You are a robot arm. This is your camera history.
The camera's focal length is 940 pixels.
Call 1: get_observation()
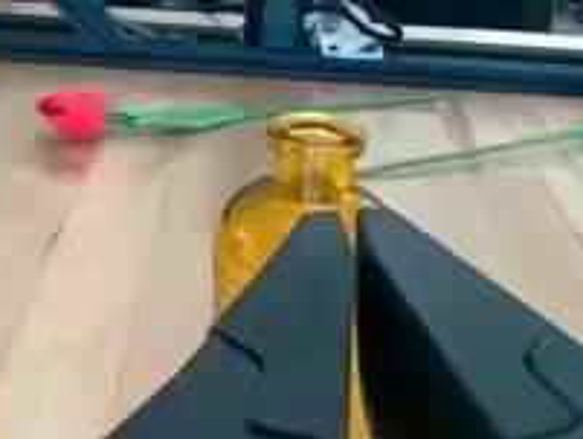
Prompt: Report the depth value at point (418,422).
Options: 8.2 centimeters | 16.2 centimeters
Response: 8.2 centimeters

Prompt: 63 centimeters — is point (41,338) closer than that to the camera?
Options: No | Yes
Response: Yes

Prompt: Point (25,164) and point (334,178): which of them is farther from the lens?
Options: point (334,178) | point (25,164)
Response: point (25,164)

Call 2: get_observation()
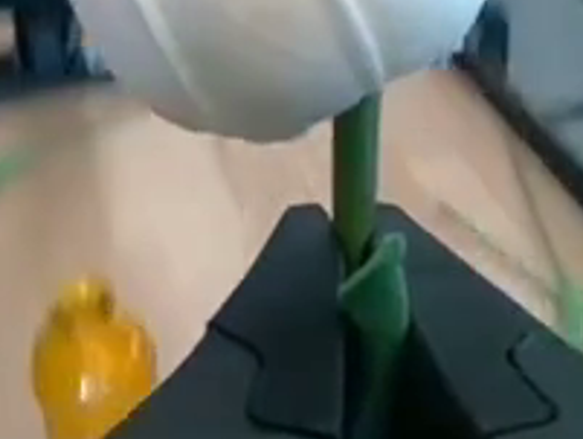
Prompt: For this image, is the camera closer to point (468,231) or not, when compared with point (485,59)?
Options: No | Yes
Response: Yes

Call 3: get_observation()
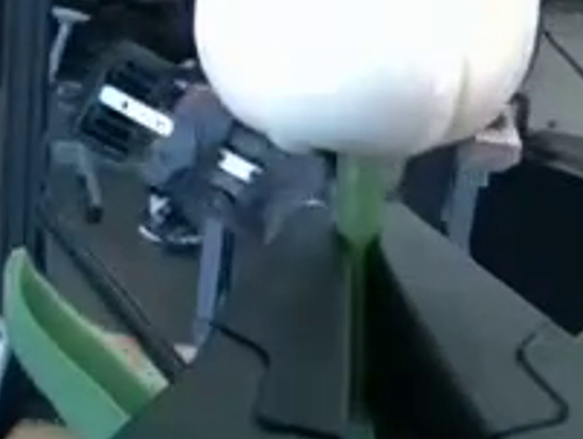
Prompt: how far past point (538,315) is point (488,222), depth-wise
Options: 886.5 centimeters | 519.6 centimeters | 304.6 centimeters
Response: 304.6 centimeters

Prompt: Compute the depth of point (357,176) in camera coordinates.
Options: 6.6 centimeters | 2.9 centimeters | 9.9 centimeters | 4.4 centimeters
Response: 9.9 centimeters

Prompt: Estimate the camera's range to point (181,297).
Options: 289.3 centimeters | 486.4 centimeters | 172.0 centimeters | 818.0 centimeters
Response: 289.3 centimeters

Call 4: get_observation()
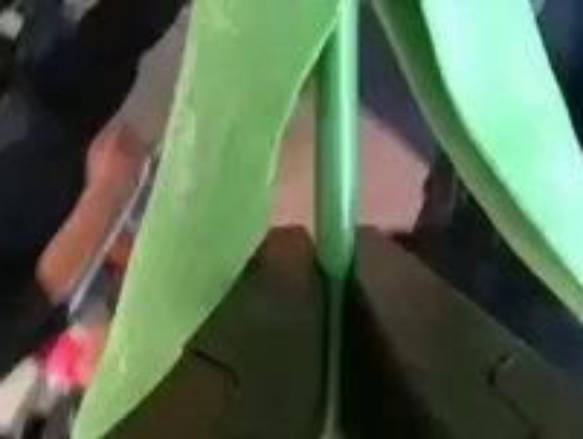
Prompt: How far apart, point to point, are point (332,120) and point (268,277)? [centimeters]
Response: 1.9 centimeters

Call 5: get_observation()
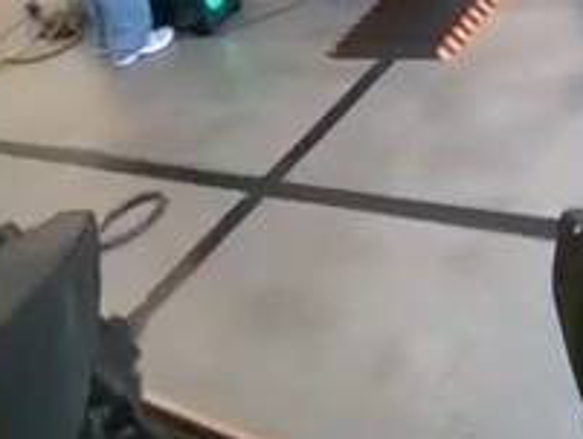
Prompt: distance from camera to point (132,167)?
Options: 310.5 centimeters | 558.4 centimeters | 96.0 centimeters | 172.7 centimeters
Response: 310.5 centimeters

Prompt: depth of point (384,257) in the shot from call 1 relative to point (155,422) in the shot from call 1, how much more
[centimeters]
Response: 2.9 centimeters

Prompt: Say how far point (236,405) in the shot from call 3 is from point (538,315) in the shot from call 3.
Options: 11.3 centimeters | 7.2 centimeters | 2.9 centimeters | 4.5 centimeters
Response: 2.9 centimeters

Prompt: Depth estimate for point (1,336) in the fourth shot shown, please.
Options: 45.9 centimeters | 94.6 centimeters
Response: 94.6 centimeters

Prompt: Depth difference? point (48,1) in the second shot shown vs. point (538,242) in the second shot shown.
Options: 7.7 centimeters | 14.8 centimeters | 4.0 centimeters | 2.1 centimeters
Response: 14.8 centimeters

